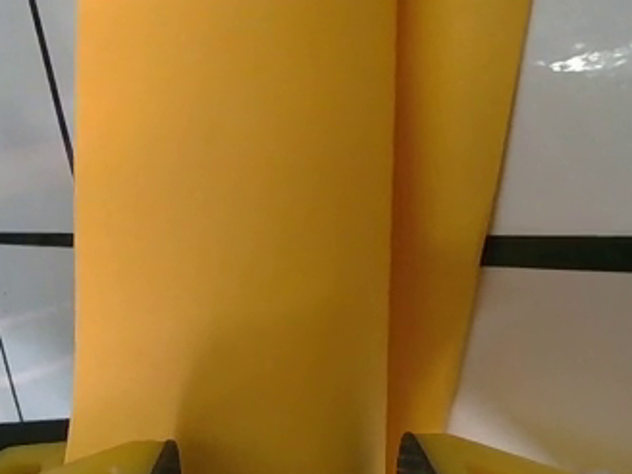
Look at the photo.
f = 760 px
estimated 3D distance, the spot at pixel x=536, y=261 to the spot at pixel x=523, y=253 - 2 mm.
estimated 3D distance, the spot at pixel x=155, y=216 to the spot at pixel x=182, y=446 - 32 mm.
estimated 3D distance, the spot at pixel x=164, y=201 to the spot at pixel x=280, y=345 - 24 mm.
depth of the spot at pixel x=164, y=201 - 97 mm.
